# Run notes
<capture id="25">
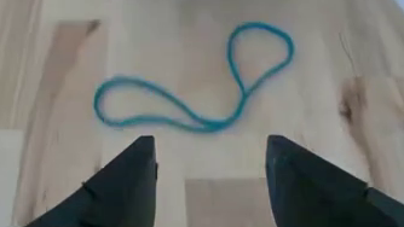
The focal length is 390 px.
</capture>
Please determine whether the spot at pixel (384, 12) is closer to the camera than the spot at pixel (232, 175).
no
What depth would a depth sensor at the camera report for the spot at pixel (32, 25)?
roughly 238mm
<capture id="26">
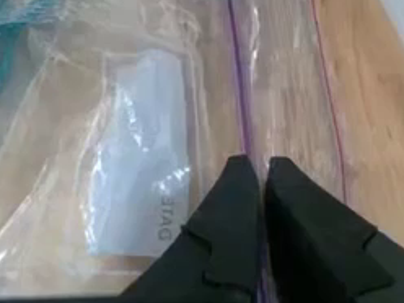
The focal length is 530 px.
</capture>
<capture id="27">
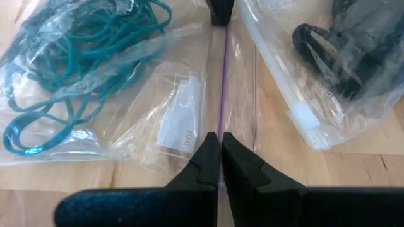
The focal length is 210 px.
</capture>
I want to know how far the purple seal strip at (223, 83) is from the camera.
roughly 121mm
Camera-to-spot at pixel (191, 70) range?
roughly 124mm
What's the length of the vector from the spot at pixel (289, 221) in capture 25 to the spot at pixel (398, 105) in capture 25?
roughly 167mm
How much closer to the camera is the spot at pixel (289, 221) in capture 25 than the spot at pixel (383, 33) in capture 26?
41mm
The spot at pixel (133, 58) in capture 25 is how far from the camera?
roughly 232mm
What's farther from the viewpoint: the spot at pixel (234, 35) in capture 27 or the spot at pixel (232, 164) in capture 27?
the spot at pixel (234, 35) in capture 27
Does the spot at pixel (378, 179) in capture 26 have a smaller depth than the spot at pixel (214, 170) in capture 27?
no
